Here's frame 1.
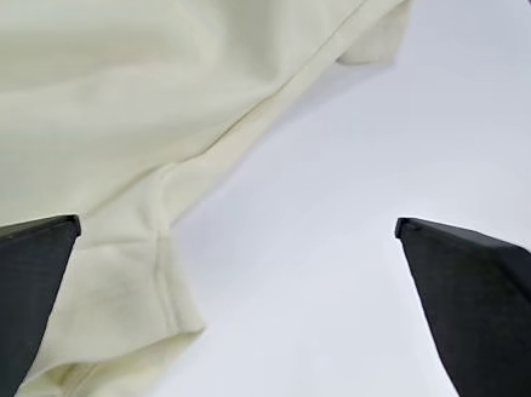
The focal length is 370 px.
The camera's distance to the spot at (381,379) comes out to 16.1 cm.
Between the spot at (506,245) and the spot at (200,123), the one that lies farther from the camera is the spot at (200,123).
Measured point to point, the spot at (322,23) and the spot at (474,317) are 17.2 cm apart.
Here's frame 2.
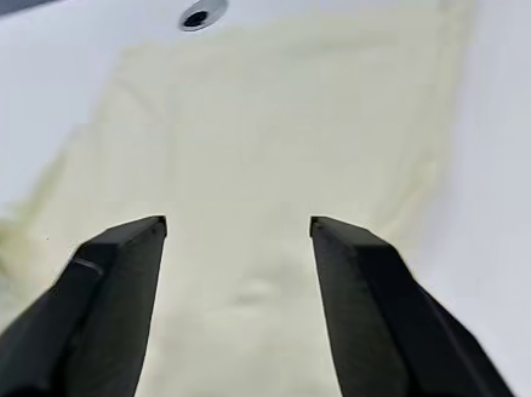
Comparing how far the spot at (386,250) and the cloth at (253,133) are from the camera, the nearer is the spot at (386,250).
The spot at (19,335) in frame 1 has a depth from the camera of 7.4 cm.
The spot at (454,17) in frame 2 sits 27.5 cm from the camera.
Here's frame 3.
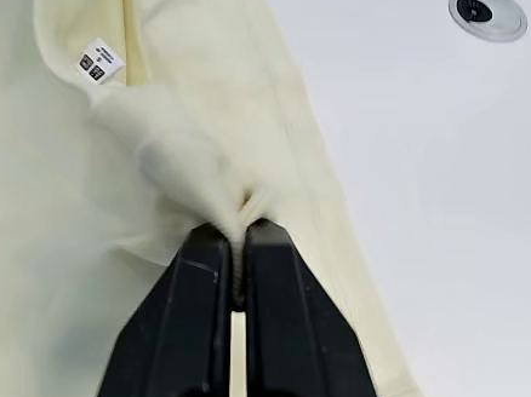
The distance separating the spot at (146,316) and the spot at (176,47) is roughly 20.9 cm.
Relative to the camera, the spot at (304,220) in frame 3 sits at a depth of 18.9 cm.
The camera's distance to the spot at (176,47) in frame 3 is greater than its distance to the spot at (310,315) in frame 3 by 16.8 cm.
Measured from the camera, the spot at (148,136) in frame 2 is 30.0 cm away.
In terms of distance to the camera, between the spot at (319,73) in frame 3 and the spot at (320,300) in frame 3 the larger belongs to the spot at (319,73) in frame 3.
